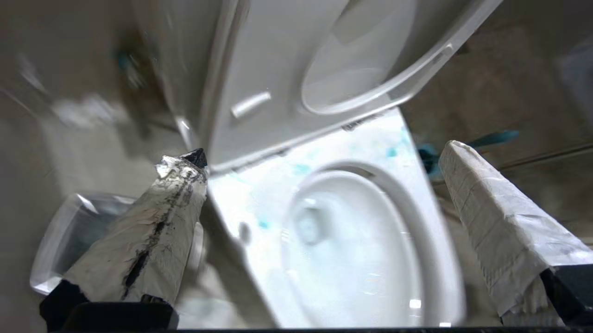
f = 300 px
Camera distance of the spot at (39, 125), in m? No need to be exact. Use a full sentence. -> The camera's distance to the spot at (39, 125) comes out to 0.80 m.
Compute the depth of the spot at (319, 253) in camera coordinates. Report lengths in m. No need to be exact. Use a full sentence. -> The estimated depth of the spot at (319, 253) from the camera is 0.70 m.
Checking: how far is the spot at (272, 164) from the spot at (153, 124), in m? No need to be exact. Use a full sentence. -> The spot at (272, 164) and the spot at (153, 124) sit about 0.61 m from each other.
